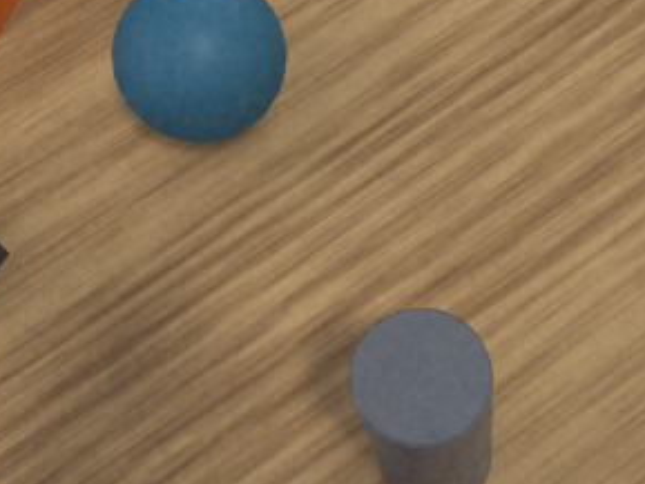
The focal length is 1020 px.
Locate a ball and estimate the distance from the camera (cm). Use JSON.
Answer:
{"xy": [199, 54], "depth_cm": 35.2}

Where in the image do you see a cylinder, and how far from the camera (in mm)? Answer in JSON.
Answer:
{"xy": [425, 404], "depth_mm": 265}

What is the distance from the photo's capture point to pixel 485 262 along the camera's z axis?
37.0 cm

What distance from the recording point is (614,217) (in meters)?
0.370

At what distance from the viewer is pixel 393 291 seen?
0.370 meters

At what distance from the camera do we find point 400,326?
27.4 centimetres

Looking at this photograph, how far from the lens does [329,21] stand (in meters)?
0.425
